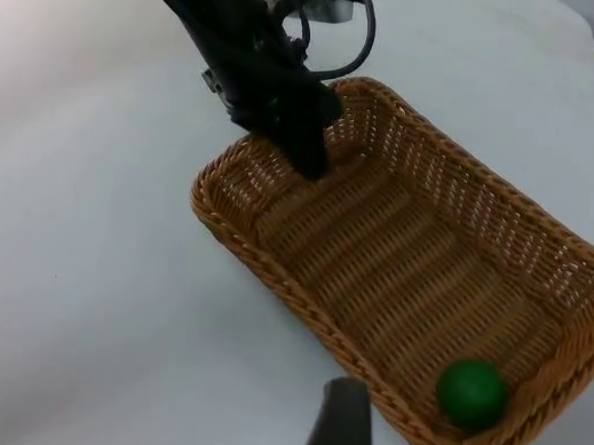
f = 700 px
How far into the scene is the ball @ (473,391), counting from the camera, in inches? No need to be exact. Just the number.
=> 17
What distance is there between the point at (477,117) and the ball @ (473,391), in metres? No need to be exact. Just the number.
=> 0.30
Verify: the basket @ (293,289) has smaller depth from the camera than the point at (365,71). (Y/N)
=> Y.
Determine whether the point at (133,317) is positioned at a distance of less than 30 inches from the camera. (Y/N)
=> Y.
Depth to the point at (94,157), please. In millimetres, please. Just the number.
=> 616
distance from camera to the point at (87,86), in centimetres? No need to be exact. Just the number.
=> 67
